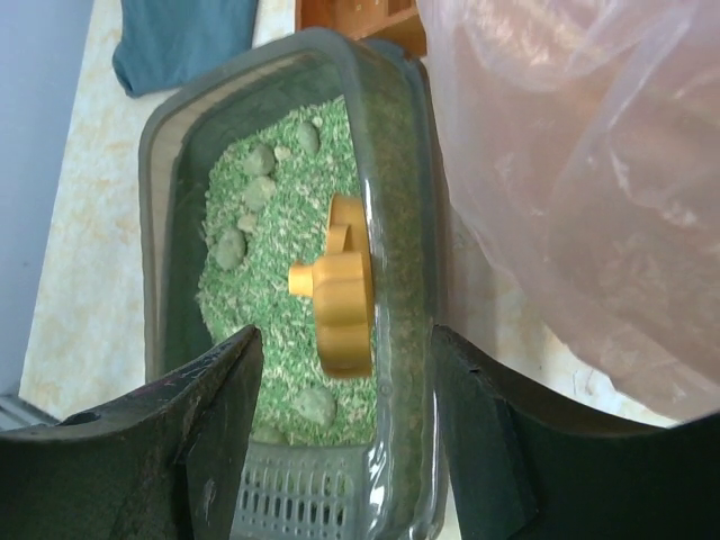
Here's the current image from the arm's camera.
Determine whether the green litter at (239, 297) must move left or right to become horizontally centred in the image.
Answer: Right.
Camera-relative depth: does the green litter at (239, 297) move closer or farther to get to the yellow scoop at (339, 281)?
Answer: Closer.
